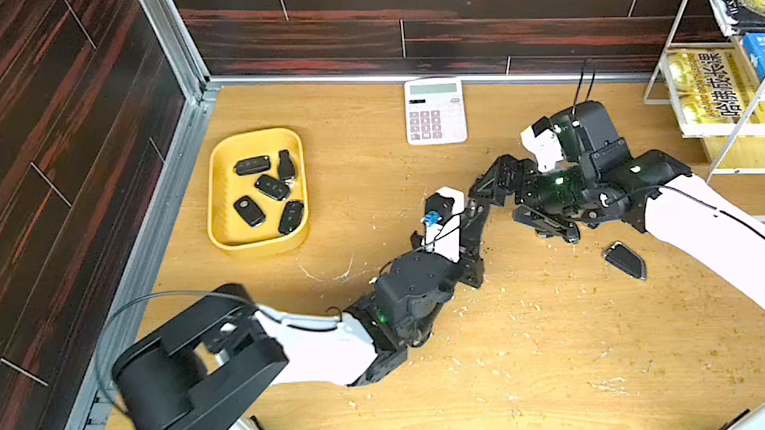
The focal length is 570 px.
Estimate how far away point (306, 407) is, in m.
0.829
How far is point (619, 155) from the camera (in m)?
0.660
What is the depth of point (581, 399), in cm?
83.2
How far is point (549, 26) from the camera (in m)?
1.158
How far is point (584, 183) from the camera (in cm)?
68.2
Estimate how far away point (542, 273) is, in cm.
95.7
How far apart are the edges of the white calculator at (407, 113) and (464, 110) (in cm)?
11.5
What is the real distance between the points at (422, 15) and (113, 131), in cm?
58.6
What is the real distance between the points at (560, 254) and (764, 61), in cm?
43.6
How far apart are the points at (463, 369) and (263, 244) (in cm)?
37.3
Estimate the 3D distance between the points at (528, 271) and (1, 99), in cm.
79.2
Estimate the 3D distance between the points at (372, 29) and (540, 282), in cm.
59.1
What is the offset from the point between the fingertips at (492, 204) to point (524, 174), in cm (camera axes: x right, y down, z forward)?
3.4, -5.0, -9.2
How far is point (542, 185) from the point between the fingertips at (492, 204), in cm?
11.8
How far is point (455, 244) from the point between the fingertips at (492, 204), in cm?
11.9
